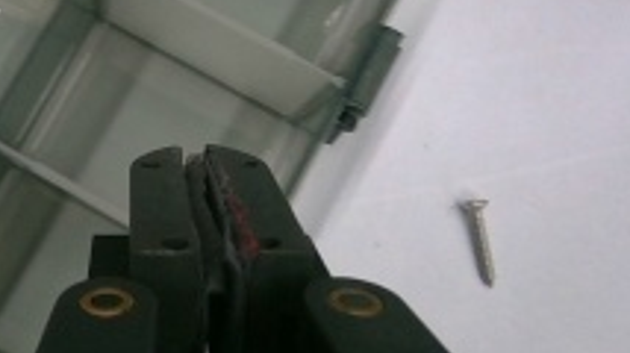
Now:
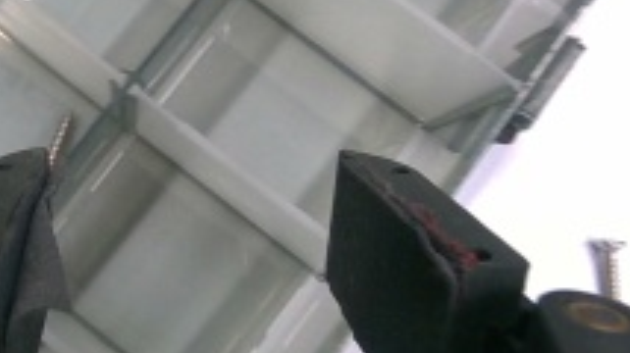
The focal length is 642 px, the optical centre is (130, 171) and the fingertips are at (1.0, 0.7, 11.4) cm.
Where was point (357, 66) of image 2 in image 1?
[217, 74]
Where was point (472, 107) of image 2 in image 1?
[317, 101]
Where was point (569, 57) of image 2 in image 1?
[391, 44]
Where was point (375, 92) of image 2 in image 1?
[239, 95]
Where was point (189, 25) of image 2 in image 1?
[39, 67]
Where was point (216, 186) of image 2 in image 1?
[100, 209]
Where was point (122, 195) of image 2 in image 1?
[16, 228]
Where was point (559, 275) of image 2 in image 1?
[435, 242]
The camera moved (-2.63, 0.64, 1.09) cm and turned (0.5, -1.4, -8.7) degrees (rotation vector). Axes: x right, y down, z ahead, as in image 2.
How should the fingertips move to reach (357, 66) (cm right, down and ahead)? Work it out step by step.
Match in image 1: (217, 74)
Lens distortion: small
Without the rotation = (217, 74) rotated by (-0.5, 1.4, 8.7) degrees = (246, 95)
Parallax in x = 246 - 357 = -111 px
Pixels from centre = 246 - 130 = 116 px
Depth = (focal length * move right - pixels from centre * move ahead) / parallax = (642 * (-2.63) - 116 * 1.09) / (-111) = (-1688.46 - 126.44) / (-111) = -1814.9 / (-111) = 16.4 cm
Right of the camera = (x - centre x) * depth / focal length = (357 - 130) * 16.4 / 642 = 5.8 cm
Down from the camera = (y - centre y) * depth / focal length = (66 - 171) * 16.4 / 642 = -2.7 cm
From the fingertips = (right, down, depth) - fingertips = (5.8, -2.7, 16.4) - (1.0, 0.7, 11.4) = (4.8, -3.4, 5.0) cm
Between the fingers? no
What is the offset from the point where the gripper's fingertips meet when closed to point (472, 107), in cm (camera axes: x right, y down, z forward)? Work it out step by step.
Match in image 1: (317, 101)
Lens distortion: small
Without the rotation = (317, 101) rotated by (-0.5, 1.4, 8.7) degrees = (342, 137)
Parallax in x = 342 - 472 = -130 px
Pixels from centre = 342 - 130 = 212 px
Depth = (focal length * move right - pixels from centre * move ahead) / parallax = (642 * (-2.63) - 212 * 1.09) / (-130) = (-1688.46 - 231.08) / (-130) = -1919.54 / (-130) = 14.8 cm
Right of the camera = (x - centre x) * depth / focal length = (472 - 130) * 14.8 / 642 = 7.9 cm
Down from the camera = (y - centre y) * depth / focal length = (107 - 171) * 14.8 / 642 = -1.5 cm
From the fingertips = (right, down, depth) - fingertips = (7.9, -1.5, 14.8) - (1.0, 0.7, 11.4) = (6.9, -2.2, 3.4) cm
Between the fingers? no
